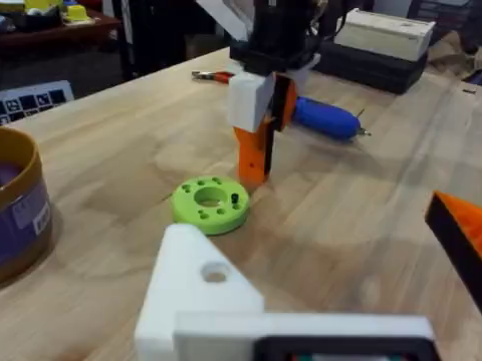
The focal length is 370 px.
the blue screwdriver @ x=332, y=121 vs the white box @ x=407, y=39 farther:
white box
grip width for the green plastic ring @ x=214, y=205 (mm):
85
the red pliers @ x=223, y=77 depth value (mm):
762
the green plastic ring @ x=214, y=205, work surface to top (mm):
24
